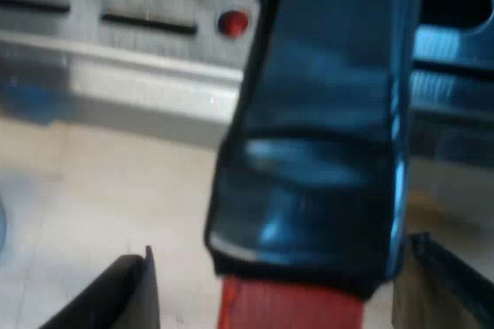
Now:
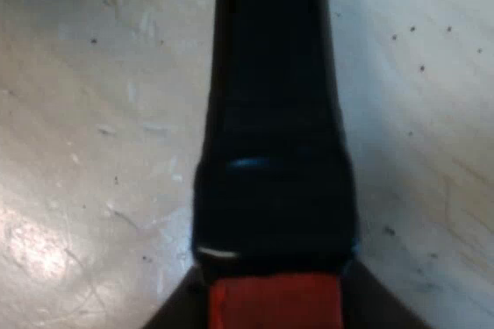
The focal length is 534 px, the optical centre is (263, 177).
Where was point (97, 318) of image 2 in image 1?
out of view
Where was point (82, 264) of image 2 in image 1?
out of view
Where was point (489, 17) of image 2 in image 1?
out of view
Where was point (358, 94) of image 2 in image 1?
out of view
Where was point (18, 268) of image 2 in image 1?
out of view
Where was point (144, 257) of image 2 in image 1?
out of view
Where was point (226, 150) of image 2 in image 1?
moved
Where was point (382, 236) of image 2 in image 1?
out of view
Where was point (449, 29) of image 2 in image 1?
out of view
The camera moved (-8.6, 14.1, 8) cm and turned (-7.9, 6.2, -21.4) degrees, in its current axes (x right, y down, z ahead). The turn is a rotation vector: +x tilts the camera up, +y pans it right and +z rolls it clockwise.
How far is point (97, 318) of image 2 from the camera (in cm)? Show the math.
Match in image 1: out of view, so can't triangulate
Depth ≈ 12.8 cm
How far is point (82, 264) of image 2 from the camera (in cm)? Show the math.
Match in image 1: out of view, so can't triangulate
Depth ≈ 12.9 cm
